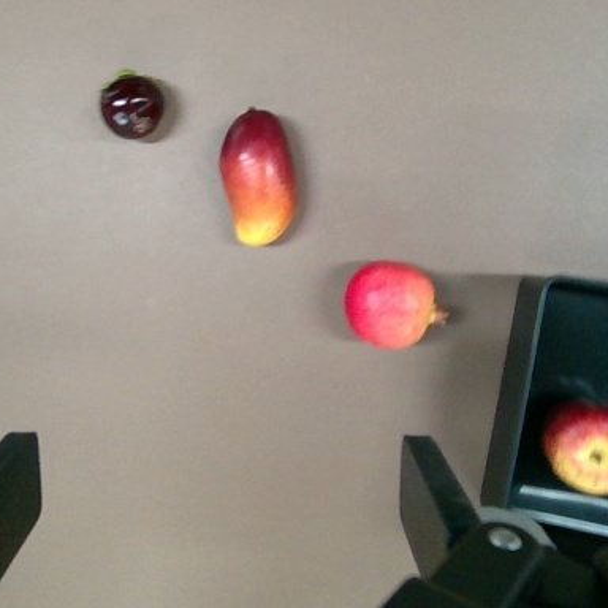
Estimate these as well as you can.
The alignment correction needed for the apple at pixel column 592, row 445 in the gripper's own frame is 28 centimeters right and 14 centimeters down.
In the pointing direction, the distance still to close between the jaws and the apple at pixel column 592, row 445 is 31 centimeters.
